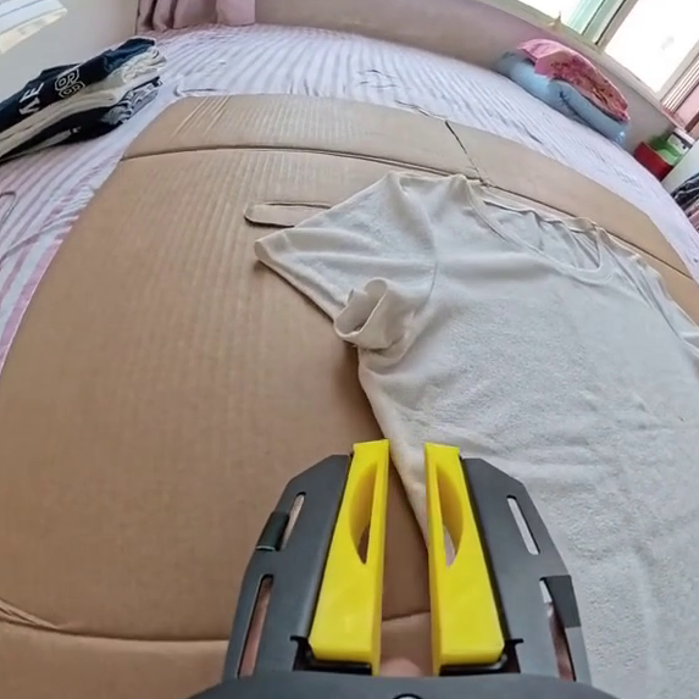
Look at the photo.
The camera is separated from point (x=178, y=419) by 9.1 inches.
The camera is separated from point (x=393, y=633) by 6.5 inches.
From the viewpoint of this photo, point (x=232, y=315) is 11.5 inches away.
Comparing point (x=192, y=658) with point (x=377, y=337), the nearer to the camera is point (x=192, y=658).
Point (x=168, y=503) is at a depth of 7.7 inches.
